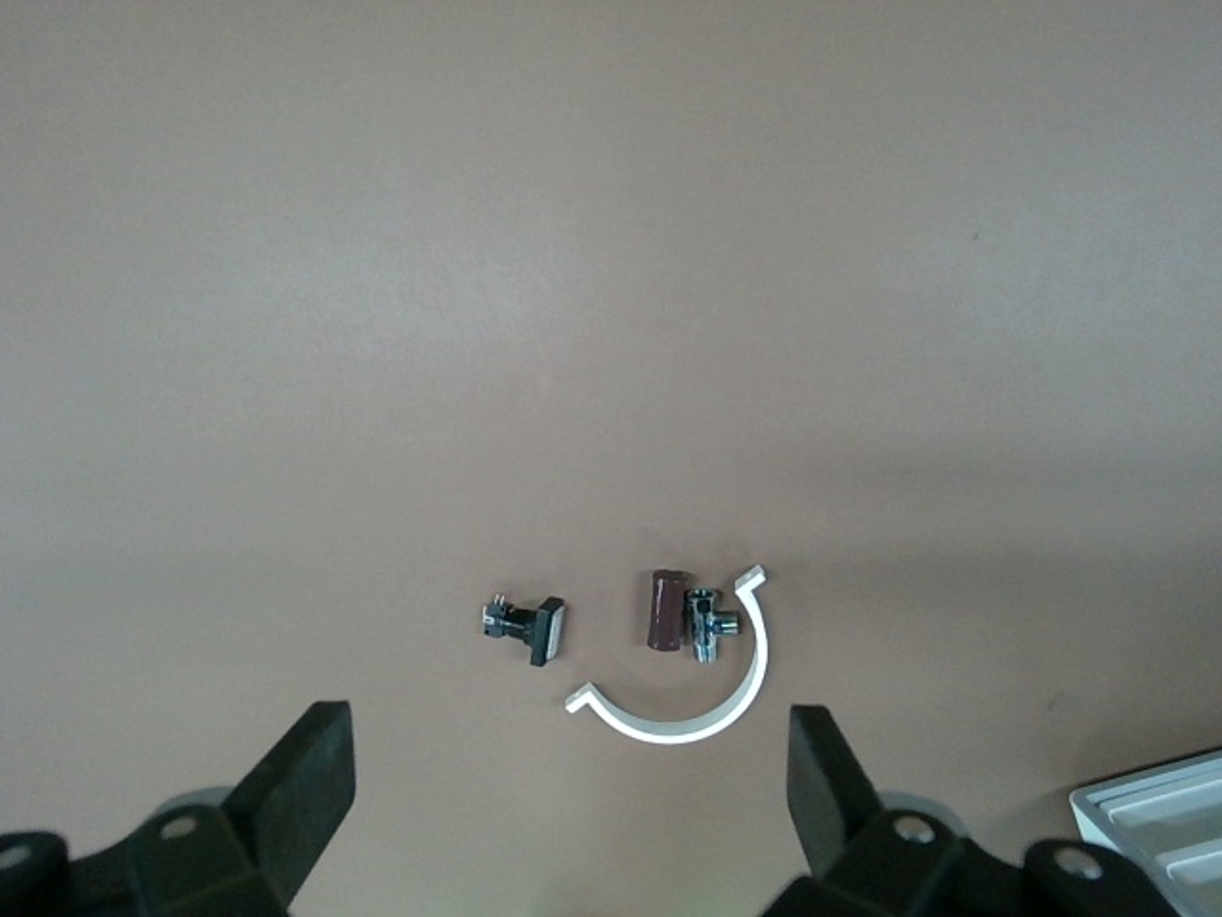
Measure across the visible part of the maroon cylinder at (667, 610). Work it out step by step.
Actual span ≈ 6.6 cm
Edge pixels: (664, 650), (671, 571)
Span in the image = √((671 - 664)² + (650 - 571)²) = 79 px
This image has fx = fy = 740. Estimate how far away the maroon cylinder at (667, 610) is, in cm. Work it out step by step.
Depth = focal length · actual span / span in the image = 740 · 6.6 / 79 = 61.8 cm
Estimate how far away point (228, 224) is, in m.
0.595
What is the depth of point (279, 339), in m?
0.606
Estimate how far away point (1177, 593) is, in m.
0.590
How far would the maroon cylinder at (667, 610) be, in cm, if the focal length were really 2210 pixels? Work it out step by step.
Depth = focal length · actual span / span in the image = 2210 · 6.6 / 79 = 184.6 cm
